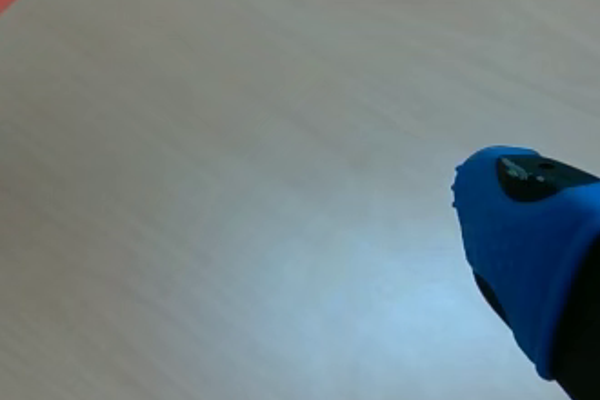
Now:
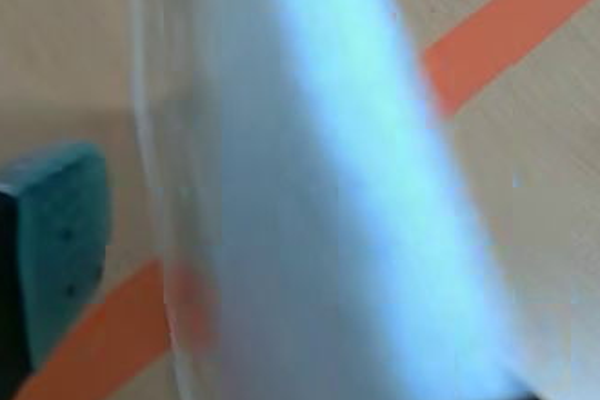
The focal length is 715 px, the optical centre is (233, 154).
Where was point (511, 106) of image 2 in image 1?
out of view
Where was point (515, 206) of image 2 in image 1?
out of view
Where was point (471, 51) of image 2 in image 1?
out of view
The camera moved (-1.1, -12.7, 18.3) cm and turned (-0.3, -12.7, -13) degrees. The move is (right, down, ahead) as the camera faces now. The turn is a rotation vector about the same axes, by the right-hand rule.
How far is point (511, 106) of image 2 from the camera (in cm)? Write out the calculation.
Same point in image 1: out of view, so can't triangulate
Depth by eye ≈ 21.0 cm
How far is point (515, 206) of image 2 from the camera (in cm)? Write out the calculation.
Same point in image 1: out of view, so can't triangulate
Depth by eye ≈ 19.7 cm
